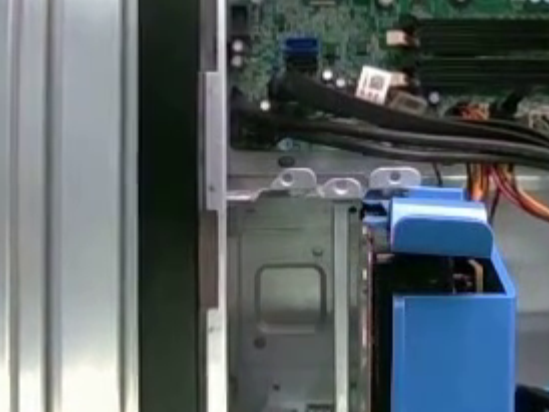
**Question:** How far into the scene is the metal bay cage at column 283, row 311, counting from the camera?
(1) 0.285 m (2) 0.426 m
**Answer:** (2)

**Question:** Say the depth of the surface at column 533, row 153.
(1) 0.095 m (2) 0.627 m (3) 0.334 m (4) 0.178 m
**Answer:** (3)

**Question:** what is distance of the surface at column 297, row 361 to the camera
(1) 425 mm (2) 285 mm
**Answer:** (1)

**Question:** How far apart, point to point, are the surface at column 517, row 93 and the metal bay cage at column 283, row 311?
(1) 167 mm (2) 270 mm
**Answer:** (1)

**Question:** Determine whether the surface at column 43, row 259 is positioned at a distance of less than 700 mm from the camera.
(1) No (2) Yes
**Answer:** (2)

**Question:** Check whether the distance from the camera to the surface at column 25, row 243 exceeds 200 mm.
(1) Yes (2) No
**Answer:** (1)

